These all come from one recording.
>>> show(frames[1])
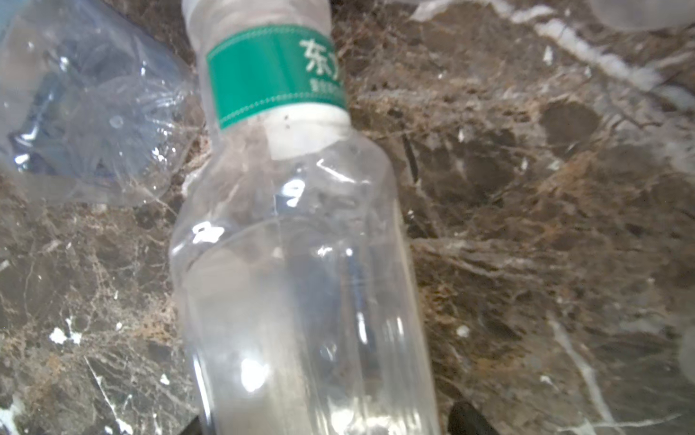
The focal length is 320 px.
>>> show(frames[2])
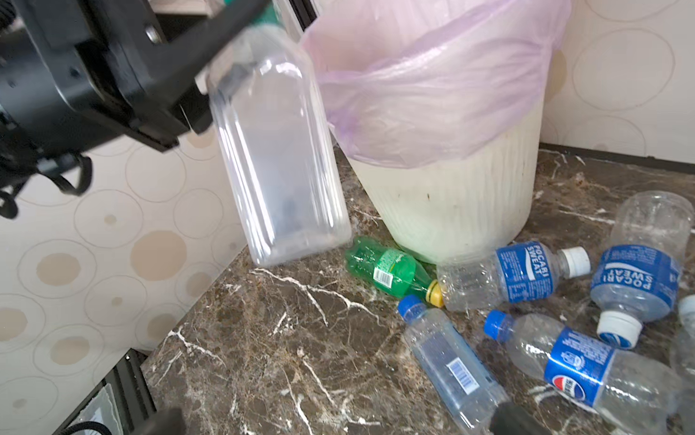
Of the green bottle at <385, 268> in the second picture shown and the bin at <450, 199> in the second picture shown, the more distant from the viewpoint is the green bottle.
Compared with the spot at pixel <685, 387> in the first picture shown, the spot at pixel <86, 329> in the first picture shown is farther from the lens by 5.5 centimeters.
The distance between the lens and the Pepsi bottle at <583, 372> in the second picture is 28.2 centimeters.
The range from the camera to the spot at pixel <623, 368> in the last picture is 27.3 centimeters.
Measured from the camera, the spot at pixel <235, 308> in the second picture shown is 59.3 centimeters away.
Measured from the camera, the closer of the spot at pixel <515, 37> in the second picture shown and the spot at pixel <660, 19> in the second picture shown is the spot at pixel <515, 37> in the second picture shown.
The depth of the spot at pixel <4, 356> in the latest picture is 50.9 centimeters.
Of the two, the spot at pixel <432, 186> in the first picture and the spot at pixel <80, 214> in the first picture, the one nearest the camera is the spot at pixel <432, 186> in the first picture.
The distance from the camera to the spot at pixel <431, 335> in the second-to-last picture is 11.1 centimeters.
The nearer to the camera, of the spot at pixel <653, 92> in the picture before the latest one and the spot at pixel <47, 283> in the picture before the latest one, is the spot at pixel <653, 92> in the picture before the latest one.
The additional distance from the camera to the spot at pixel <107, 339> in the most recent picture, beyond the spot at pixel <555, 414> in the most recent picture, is 29.6 centimeters.
